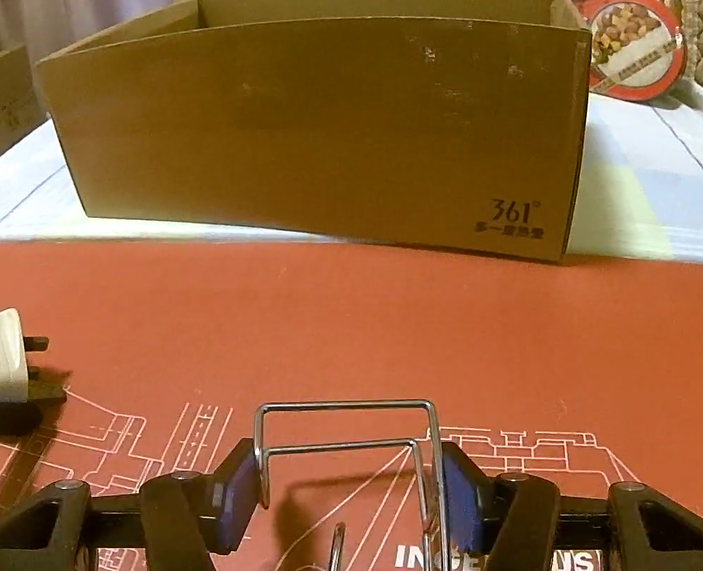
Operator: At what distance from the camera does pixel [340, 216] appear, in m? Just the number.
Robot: 0.301
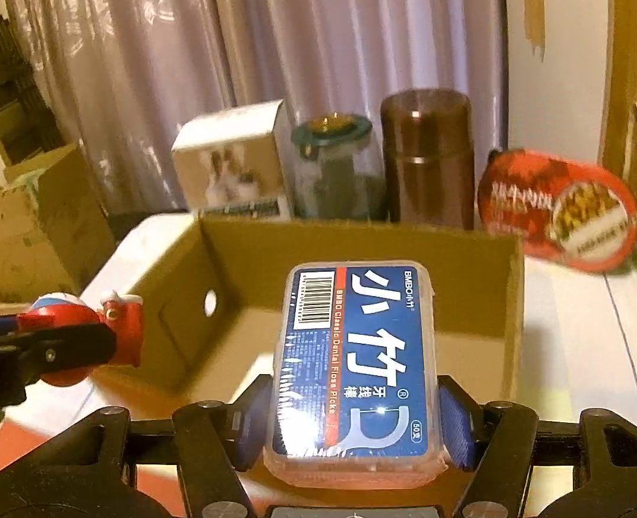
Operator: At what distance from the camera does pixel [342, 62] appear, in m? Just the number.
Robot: 1.316
